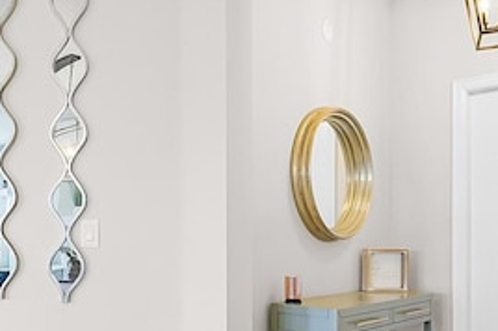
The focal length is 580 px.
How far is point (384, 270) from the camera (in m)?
3.52
